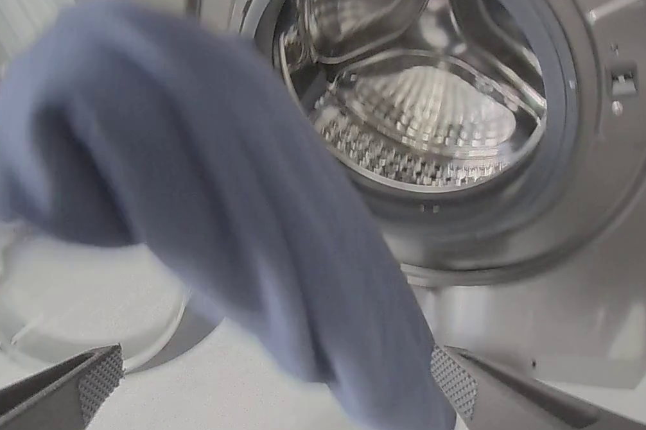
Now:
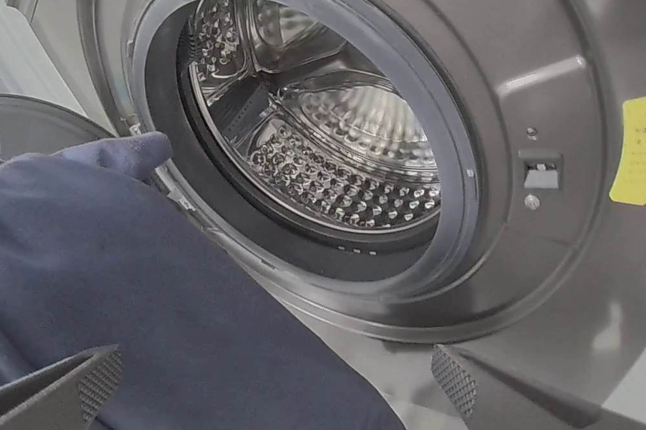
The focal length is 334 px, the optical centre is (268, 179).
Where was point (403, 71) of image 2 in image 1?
[521, 1]
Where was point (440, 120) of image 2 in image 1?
[547, 42]
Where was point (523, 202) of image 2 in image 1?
[610, 109]
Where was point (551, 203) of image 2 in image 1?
[631, 107]
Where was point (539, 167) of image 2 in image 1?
[620, 77]
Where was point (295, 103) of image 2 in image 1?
[351, 89]
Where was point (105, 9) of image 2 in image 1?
out of view
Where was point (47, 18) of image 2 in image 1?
out of view
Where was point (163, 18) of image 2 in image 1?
out of view
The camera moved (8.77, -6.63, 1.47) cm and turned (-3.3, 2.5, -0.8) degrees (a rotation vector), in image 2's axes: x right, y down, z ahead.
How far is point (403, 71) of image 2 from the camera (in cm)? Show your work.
In image 1: (521, 1)
Lens distortion: too large to triangulate
Depth: about 15.1 cm
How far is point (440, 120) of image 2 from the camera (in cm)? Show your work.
In image 1: (547, 42)
Lens distortion: too large to triangulate
Depth: about 15.5 cm
